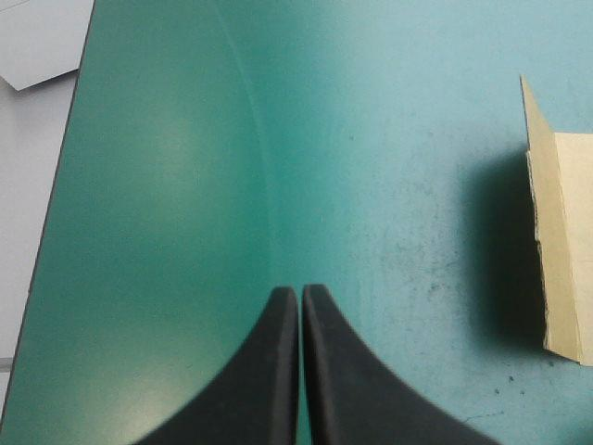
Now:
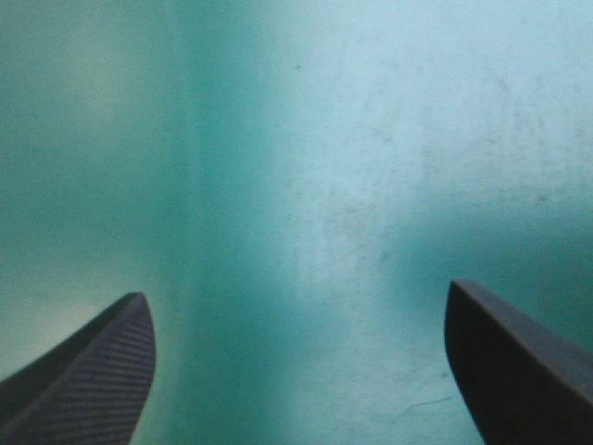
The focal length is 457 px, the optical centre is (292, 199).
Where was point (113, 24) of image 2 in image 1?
[211, 115]
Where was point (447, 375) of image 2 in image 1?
[498, 391]
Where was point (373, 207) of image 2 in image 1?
[421, 246]
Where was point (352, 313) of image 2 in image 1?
[408, 336]
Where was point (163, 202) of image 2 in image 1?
[249, 245]
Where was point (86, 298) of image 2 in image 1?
[191, 322]
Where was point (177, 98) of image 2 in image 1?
[259, 166]
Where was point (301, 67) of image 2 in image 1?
[354, 138]
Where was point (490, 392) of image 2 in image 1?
on the gripper
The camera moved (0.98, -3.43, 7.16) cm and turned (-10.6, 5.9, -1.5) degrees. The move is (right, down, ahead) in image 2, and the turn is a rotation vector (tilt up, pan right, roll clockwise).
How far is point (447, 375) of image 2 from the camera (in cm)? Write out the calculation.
Same point in image 1: (498, 391)
Lens distortion: small
With the camera's turn undone = (498, 391) rotated by (10.6, -5.9, 1.5) degrees = (430, 297)
Parallax in y = 297 - 375 = -78 px
Pixels from centre = 297 - 199 = 98 px
Depth = (focal length * move down - pixels from centre * move ahead) / parallax = (457 * (-3.43) - 98 * 7.16) / (-78) = (-1567.51 - 701.68) / (-78) = -2269.19 / (-78) = 29.1 cm
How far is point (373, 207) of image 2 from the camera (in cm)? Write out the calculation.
Same point in image 1: (421, 246)
Lens distortion: small
With the camera's turn undone = (421, 246) rotated by (10.6, -5.9, 1.5) degrees = (371, 164)
Parallax in y = 164 - 207 = -43 px
Pixels from centre = 164 - 199 = -35 px
Depth = (focal length * move down - pixels from centre * move ahead) / parallax = (457 * (-3.43) - (-35) * 7.16) / (-43) = (-1567.51 - (-250.6)) / (-43) = -1316.91 / (-43) = 30.6 cm
